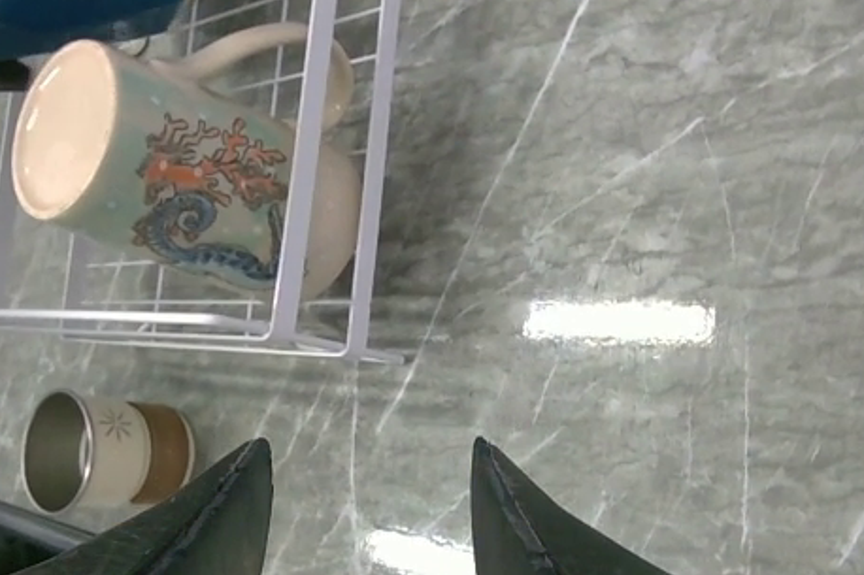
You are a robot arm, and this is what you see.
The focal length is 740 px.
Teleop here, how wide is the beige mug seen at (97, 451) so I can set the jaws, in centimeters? Measured across, the beige mug seen at (97, 451) comes to 6.6 centimeters.
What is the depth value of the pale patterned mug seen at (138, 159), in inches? Along the camera's viewing axis, the pale patterned mug seen at (138, 159) is 11.2 inches out.
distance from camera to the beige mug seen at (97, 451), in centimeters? The range from the camera to the beige mug seen at (97, 451) is 43.6 centimeters.
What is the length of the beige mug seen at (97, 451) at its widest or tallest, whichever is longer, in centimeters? The estimate for the length of the beige mug seen at (97, 451) is 10.8 centimeters.
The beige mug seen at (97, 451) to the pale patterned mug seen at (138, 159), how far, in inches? The beige mug seen at (97, 451) and the pale patterned mug seen at (138, 159) sit about 8.4 inches from each other.
